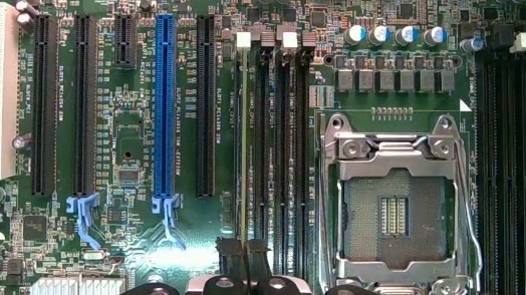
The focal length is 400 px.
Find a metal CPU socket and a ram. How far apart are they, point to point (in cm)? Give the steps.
Metal CPU socket: at (396, 206), depth: about 19.9 cm
Ram: at (241, 156), depth: about 20.0 cm
Difference across the image: about 8.2 cm
Depth difference = 20.0 - 19.9 = 0.1 cm
Distance = sqrt(difference across the image^2 + depth difference^2) = sqrt(8.2^2 + 0.1^2) = 8.2 cm
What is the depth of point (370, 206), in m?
0.199
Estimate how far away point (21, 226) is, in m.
0.201
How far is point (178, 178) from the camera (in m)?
0.202
